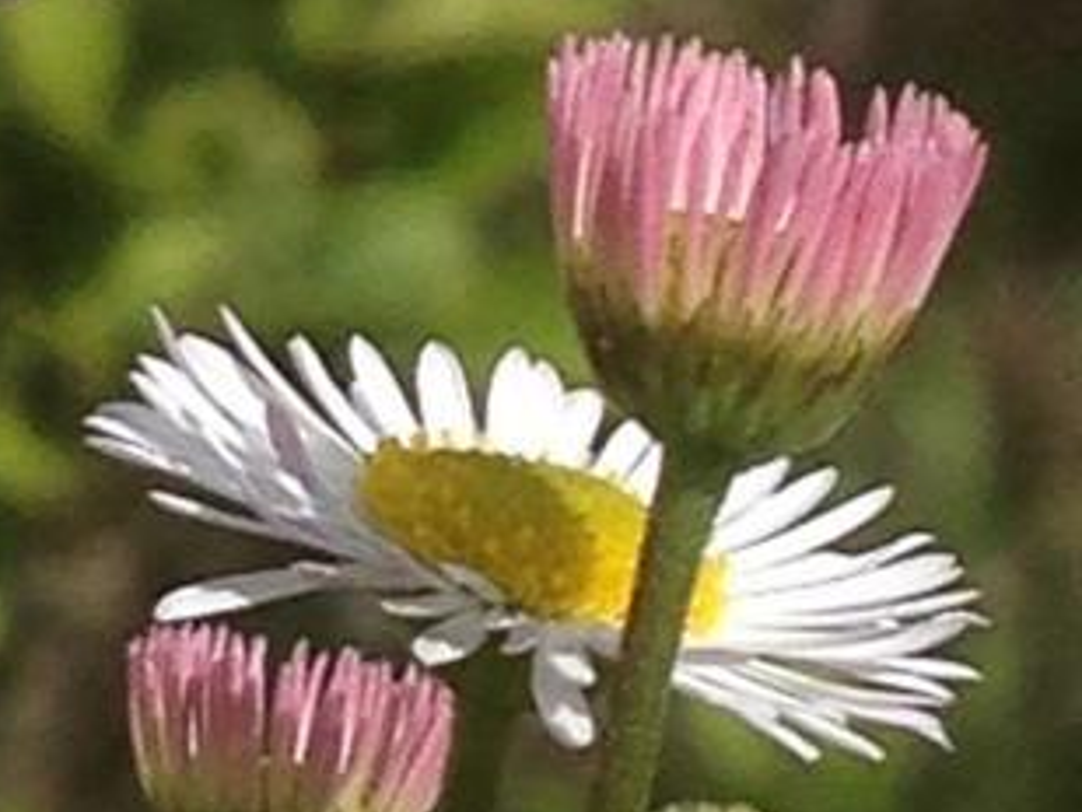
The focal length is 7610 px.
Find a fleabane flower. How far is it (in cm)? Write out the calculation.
Location: (537, 537)
Endpoints: (103, 411), (964, 670)
Span in pixels = √((964 - 103)² + (670 - 411)²) = 899 px
True span ≈ 1.9 cm
Depth = focal length · true span / span in pixels = 7610 · 1.9 / 899 = 16.1 cm
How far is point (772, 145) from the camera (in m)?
0.141
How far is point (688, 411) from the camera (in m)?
0.143
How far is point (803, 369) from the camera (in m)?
0.143
